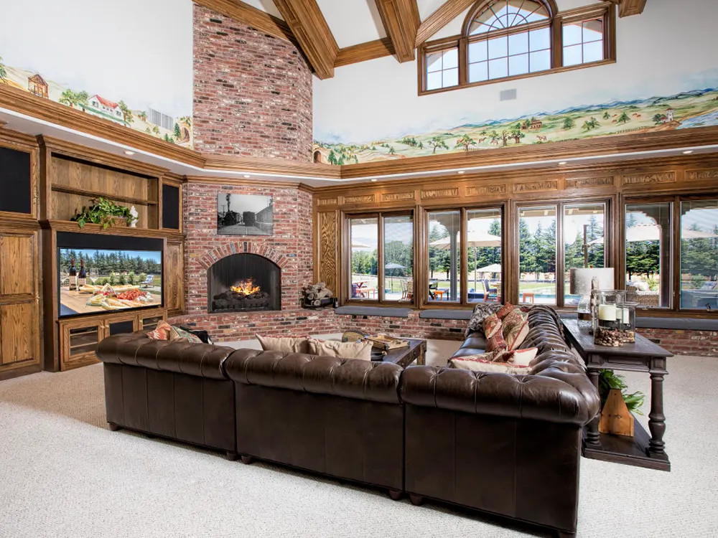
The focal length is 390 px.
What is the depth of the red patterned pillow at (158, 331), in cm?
311.3
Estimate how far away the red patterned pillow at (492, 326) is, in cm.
426.2
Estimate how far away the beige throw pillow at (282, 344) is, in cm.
265.4
